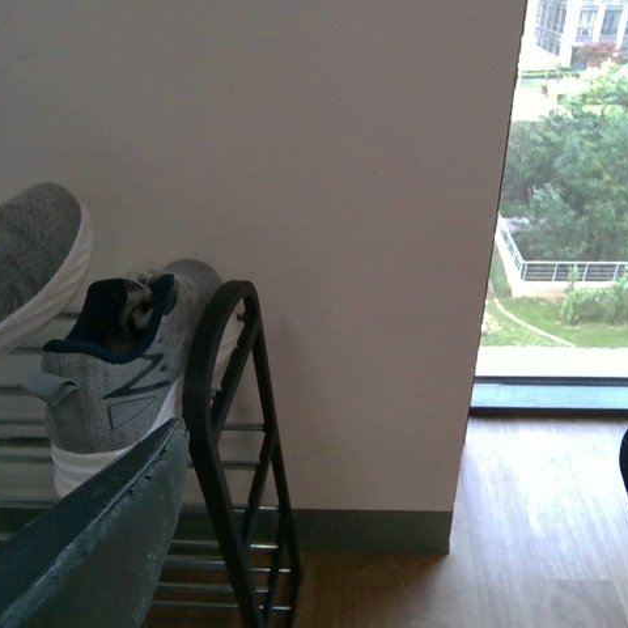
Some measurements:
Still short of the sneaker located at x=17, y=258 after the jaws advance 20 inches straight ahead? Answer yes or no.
no
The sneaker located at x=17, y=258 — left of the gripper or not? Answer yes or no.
yes
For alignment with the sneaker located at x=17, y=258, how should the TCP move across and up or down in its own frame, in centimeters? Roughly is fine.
left: 26 centimeters, down: 8 centimeters
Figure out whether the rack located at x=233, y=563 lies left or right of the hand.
left
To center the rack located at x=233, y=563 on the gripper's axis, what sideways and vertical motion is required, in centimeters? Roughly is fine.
left: 12 centimeters, down: 35 centimeters
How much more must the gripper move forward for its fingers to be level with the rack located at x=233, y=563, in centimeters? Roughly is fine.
21 centimeters
